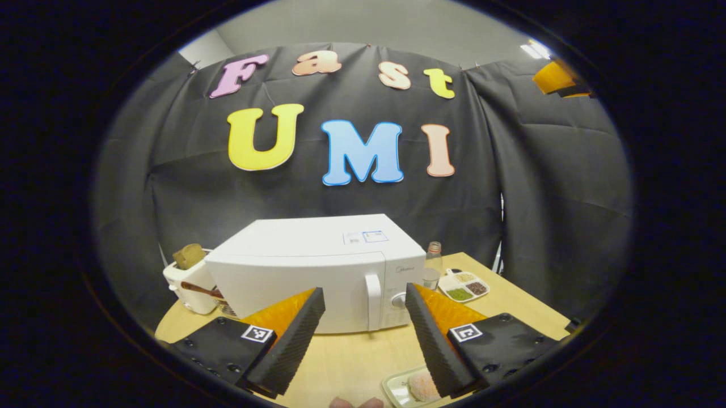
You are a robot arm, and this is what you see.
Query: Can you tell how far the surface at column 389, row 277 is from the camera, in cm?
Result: That's 30.7 centimetres.
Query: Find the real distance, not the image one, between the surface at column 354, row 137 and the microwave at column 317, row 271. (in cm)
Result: Roughly 68.7 centimetres.
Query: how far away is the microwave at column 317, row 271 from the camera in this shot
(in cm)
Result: That's 28.4 centimetres.
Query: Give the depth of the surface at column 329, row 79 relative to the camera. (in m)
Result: The depth is 0.690 metres.
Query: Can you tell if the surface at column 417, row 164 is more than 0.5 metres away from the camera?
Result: yes
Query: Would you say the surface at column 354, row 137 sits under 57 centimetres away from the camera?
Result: no
